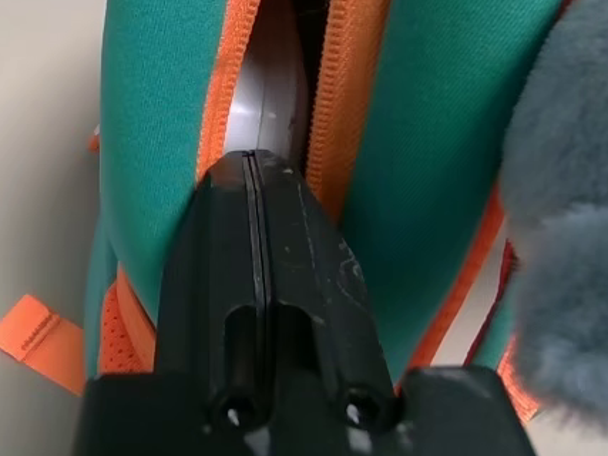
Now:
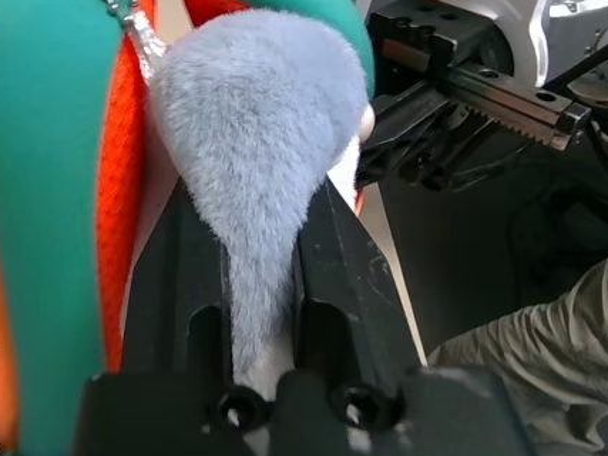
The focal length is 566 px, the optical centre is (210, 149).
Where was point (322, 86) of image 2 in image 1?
out of view
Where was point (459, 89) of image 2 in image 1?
out of view
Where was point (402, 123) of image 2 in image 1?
out of view
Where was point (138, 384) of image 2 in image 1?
on the gripper
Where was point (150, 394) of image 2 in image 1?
on the gripper
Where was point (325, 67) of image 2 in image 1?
out of view
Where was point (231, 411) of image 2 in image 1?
on the gripper
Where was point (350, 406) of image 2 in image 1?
on the gripper
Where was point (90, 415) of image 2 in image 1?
on the gripper
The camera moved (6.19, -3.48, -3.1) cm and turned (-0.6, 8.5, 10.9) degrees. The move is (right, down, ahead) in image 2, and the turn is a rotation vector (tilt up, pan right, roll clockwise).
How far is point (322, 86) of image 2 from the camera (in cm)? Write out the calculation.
In image 1: out of view, so can't triangulate
Depth ~ 10.9 cm
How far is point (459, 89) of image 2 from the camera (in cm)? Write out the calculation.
In image 1: out of view, so can't triangulate
Depth ~ 20.4 cm
